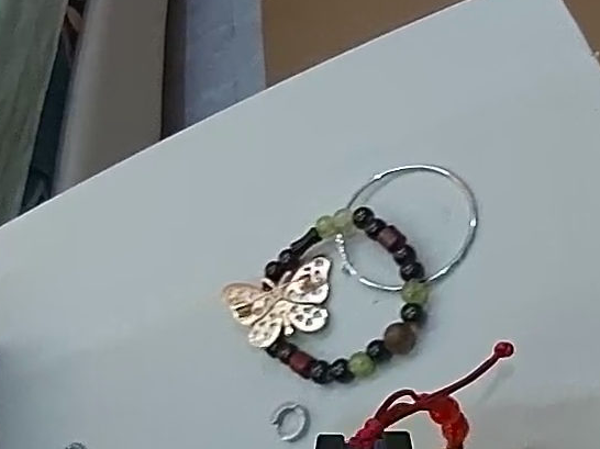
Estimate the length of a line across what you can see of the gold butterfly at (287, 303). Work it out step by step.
True size ≈ 3.5 cm
Edge pixels: (236, 320), (328, 290)
Apparent size = √((328 - 236)² + (320 - 290)²) = 97 px
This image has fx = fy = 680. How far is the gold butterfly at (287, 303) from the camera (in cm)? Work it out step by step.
Depth = focal length · true size / apparent size = 680 · 3.5 / 97 = 24.5 cm
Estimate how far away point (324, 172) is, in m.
0.267
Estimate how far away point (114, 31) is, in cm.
82.9
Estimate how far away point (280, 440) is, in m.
0.225
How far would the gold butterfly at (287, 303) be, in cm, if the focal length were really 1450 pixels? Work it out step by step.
Depth = focal length · true size / apparent size = 1450 · 3.5 / 97 = 52.3 cm
